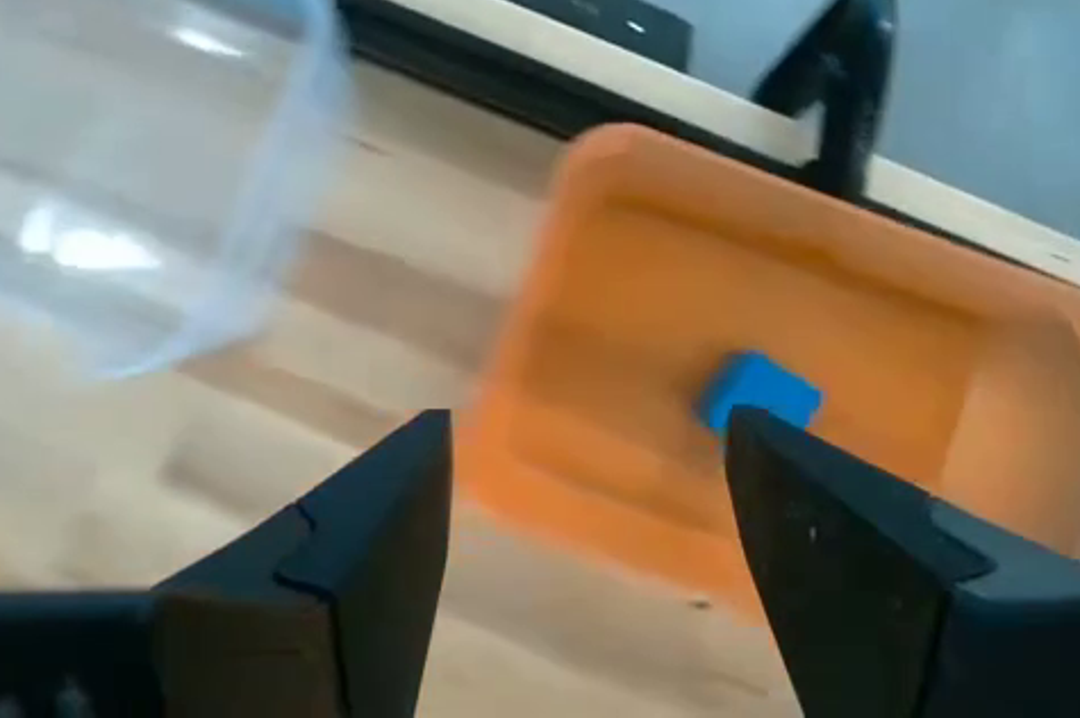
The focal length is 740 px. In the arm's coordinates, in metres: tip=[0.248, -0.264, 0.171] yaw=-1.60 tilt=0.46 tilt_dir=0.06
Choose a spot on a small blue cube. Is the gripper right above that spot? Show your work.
Small blue cube: pixel (753, 380)
Where the gripper would land: (574, 406)
Error right in the image: about 0.063 m
Error up in the image: about 0.010 m
Image right, in the arm's axes = (cos(yaw), sin(yaw)) = (cos(-1.60), sin(-1.60)) = (-0.029, -1.000)
Image up, in the arm's axes = (-sin(yaw), cos(yaw)) = (1.000, -0.029)
Move = error right * image right + error up * image up = 0.063 * (-0.029, -1.000) + 0.010 * (1.000, -0.029) = (0.008, -0.063) m
New position = tip + move = (0.248, -0.264) + (0.008, -0.063) = (0.256, -0.327) m
Length of the move = sqrt(0.008^2 + (-0.063)^2) = 0.064 m
Lined up (within 0.02 m)? 0.064 >= 0.02, so no
